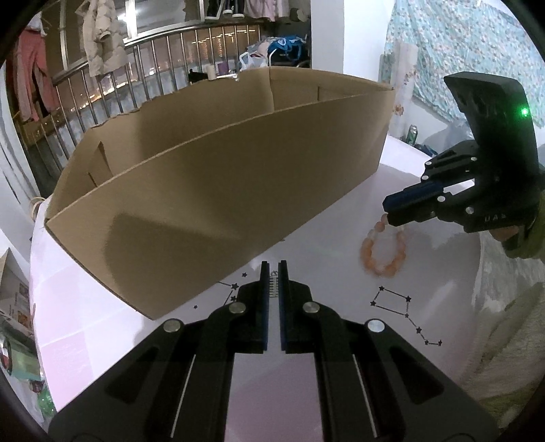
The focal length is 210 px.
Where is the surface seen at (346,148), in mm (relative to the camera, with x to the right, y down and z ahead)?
(60, -57, 160)

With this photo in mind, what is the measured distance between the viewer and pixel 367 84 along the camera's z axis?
0.615 feet

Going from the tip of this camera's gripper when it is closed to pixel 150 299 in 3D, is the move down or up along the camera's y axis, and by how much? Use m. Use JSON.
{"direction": "down", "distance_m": 0.020}

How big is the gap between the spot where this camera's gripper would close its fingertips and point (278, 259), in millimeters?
35

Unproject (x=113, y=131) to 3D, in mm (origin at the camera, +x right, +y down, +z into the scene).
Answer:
(-208, -110, 194)

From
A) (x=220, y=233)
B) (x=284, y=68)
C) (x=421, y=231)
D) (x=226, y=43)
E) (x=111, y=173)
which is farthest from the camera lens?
(x=226, y=43)

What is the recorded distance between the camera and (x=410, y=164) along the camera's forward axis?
0.864 feet

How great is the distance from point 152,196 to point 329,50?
1.432 metres

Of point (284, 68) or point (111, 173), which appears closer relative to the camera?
point (111, 173)

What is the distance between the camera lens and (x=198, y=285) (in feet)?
0.454

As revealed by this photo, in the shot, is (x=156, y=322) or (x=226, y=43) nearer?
(x=156, y=322)

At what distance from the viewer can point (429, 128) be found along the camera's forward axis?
115.5 cm

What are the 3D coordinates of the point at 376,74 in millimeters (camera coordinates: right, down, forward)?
(767, -1074, 1164)

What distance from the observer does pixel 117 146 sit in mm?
207

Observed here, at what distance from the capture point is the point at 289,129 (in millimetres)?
108

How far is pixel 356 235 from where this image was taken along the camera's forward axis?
0.179 metres

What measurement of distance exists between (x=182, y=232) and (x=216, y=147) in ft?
0.156

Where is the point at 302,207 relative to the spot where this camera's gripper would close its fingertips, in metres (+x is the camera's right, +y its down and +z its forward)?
(0.023, -0.043, 0.039)

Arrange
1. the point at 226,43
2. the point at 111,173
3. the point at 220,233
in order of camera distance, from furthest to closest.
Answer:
1. the point at 226,43
2. the point at 111,173
3. the point at 220,233

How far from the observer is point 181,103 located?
0.779ft

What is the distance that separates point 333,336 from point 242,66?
52.19 inches

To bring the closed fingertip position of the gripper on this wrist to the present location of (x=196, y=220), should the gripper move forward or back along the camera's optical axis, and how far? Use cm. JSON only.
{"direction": "back", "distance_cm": 2.6}

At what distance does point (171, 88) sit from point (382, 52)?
194.7 cm

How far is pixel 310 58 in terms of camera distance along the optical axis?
4.209 ft

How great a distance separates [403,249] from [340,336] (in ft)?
0.467

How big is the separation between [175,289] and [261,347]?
0.087 metres

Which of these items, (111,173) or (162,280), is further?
(111,173)
